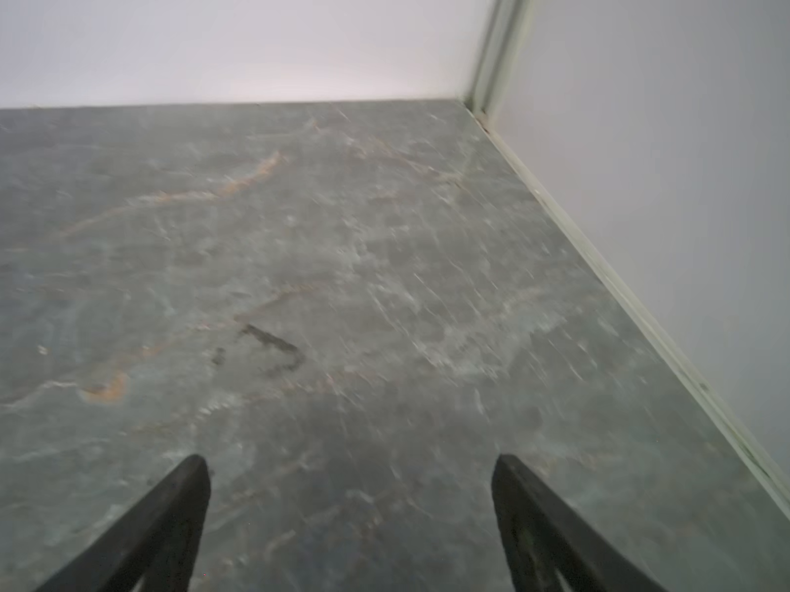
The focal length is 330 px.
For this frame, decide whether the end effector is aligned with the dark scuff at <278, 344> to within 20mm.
no
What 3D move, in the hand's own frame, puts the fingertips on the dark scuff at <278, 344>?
39mm to the left / 26mm down / 94mm forward
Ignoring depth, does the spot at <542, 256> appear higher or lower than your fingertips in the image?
higher
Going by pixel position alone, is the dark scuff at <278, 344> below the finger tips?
no
